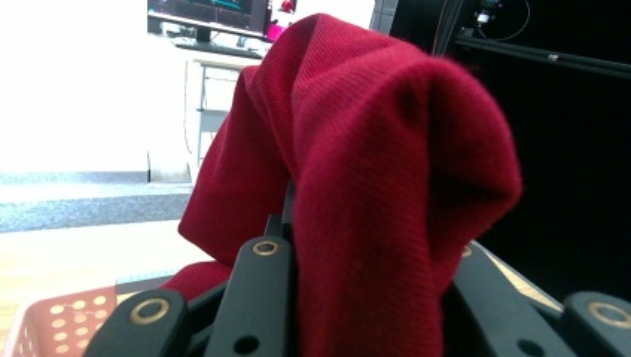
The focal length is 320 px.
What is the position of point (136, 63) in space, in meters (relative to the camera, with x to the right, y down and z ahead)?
(-0.903, -0.583, 1.625)

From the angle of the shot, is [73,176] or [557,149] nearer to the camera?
[557,149]

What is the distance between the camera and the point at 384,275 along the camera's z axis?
0.169ft

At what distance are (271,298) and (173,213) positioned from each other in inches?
65.94

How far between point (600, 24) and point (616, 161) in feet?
1.445

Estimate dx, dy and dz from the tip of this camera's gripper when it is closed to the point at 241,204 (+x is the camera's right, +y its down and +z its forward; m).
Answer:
(-0.043, 0.005, 0.032)

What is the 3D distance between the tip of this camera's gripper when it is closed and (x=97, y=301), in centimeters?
28.8

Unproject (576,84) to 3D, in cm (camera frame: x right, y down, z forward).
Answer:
(88.3, -31.6, 107.3)

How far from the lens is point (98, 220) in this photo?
4.635 feet

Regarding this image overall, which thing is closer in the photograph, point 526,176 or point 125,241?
point 125,241

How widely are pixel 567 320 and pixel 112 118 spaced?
200.4cm

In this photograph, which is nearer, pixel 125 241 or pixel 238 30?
pixel 125 241

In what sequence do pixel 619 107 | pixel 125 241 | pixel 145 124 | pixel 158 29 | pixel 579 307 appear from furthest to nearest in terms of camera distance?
pixel 145 124, pixel 158 29, pixel 619 107, pixel 125 241, pixel 579 307

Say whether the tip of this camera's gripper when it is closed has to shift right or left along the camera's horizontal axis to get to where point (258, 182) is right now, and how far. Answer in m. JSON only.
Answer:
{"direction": "left", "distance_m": 0.035}

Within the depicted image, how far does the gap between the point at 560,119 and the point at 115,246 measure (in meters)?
1.363

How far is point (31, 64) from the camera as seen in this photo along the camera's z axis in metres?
1.417

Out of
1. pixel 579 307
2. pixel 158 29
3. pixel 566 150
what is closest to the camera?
pixel 579 307

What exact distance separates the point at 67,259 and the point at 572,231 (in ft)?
4.591

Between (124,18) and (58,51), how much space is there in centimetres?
32.0

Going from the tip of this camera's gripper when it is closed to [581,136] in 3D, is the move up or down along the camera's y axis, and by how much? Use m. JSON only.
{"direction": "up", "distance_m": 0.147}

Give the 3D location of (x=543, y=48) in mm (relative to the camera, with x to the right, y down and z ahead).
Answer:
(837, -472, 1162)

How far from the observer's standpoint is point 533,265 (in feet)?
3.996

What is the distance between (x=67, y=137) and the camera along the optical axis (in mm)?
1618

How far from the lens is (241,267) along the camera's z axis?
0.232 feet

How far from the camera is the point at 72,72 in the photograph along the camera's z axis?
59.20 inches

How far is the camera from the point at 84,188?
1591 mm

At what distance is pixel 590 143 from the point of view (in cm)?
105.0
